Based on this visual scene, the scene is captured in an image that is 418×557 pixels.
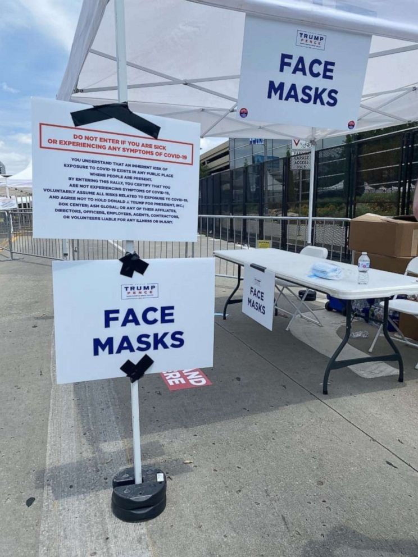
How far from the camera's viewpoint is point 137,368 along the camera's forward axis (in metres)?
2.13

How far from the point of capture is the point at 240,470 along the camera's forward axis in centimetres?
242

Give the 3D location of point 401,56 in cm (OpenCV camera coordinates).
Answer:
(233, -269, 476)

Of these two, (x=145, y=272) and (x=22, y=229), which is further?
(x=22, y=229)

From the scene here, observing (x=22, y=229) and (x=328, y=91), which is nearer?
(x=328, y=91)

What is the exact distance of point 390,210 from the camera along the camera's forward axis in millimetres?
7629

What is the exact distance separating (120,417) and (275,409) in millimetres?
1223

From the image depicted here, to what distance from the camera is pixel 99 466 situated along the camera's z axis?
8.09ft

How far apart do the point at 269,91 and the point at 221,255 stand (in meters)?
2.86

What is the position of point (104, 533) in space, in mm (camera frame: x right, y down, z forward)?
(-519, 1272, 1958)

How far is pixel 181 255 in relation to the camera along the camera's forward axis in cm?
1098

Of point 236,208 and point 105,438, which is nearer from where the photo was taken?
point 105,438

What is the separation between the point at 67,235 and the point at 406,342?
4170mm

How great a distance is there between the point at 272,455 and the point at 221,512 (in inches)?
23.3

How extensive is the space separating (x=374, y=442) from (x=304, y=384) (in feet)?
3.07

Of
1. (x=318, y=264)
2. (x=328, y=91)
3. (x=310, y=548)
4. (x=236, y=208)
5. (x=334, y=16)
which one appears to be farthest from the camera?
(x=236, y=208)

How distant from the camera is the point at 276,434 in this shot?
2805 mm

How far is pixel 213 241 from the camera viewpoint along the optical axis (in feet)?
30.1

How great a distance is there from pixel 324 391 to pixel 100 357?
7.02 ft

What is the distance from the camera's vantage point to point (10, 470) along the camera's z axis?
2410 mm

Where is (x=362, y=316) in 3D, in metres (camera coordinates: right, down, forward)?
(2.06, 0.52, 5.27)

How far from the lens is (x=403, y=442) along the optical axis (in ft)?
8.96

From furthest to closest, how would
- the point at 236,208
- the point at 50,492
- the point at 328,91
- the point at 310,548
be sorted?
the point at 236,208 > the point at 328,91 > the point at 50,492 > the point at 310,548
